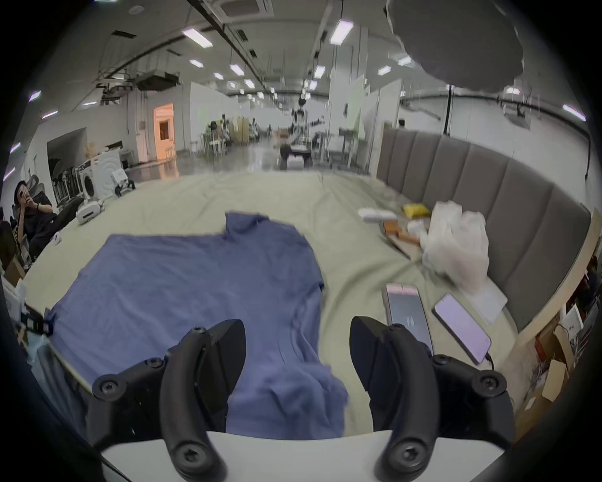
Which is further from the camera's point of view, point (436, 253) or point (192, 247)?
point (192, 247)

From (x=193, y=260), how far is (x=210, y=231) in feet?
0.40

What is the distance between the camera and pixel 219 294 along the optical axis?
0.28 m

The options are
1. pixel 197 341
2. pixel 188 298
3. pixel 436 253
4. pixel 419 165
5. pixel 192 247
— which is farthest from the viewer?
pixel 419 165

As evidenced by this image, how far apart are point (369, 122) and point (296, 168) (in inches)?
70.53

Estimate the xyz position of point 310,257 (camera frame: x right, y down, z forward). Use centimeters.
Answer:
(1.9, 3.4, 36.8)

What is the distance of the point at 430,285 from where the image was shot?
32.4 cm

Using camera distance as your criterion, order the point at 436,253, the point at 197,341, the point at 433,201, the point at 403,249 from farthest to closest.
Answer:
1. the point at 433,201
2. the point at 403,249
3. the point at 436,253
4. the point at 197,341

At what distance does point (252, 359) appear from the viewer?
20.1cm

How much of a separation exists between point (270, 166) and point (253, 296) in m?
3.59

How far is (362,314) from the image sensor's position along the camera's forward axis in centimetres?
27.3

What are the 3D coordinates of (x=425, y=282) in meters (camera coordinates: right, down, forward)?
(0.280, 0.092, 0.333)

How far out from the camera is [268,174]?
92.3cm

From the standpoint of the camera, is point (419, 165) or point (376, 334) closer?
point (376, 334)

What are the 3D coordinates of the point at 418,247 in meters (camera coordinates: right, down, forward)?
(0.338, 0.016, 0.446)

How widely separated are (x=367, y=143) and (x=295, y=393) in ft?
12.78

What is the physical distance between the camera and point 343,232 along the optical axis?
1.570 ft

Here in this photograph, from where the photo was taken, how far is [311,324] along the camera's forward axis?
25.2 centimetres

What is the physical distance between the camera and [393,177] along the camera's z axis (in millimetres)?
836

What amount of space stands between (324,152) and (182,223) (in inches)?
153.61

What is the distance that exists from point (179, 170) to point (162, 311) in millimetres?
4688

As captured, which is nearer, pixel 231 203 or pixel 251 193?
pixel 231 203

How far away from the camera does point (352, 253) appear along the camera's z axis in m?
0.41
